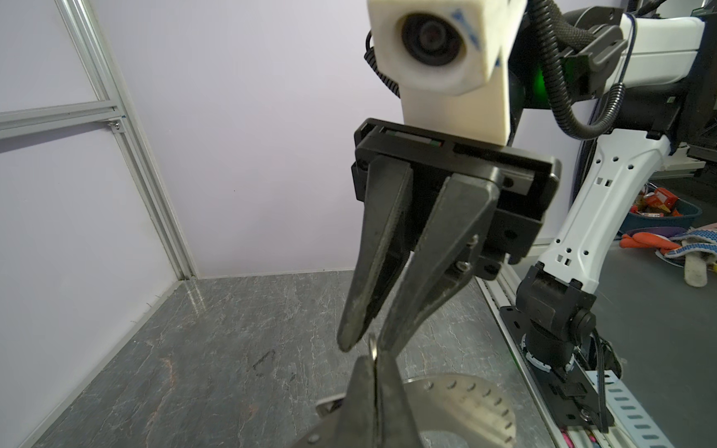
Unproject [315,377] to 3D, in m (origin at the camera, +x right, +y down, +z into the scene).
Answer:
(-0.067, 0.231, 0.459)

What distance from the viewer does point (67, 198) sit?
520mm

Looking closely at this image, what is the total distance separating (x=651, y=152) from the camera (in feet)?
1.003

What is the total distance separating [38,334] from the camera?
473 mm

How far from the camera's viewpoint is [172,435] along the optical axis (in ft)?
1.353

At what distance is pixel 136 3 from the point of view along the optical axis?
0.529m

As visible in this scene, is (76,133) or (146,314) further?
(146,314)

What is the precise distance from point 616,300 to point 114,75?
107.6 centimetres

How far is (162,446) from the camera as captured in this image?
0.400 m

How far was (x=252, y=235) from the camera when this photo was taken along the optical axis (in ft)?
2.398

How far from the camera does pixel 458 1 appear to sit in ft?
0.204

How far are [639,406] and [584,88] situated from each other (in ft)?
1.432

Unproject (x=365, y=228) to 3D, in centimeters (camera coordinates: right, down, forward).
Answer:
(0.3, 0.2, 12.9)

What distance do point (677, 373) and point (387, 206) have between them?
0.566 meters

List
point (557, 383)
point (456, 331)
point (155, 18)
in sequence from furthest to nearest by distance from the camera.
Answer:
1. point (155, 18)
2. point (456, 331)
3. point (557, 383)

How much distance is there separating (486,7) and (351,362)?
1.617 ft

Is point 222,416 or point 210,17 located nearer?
point 222,416
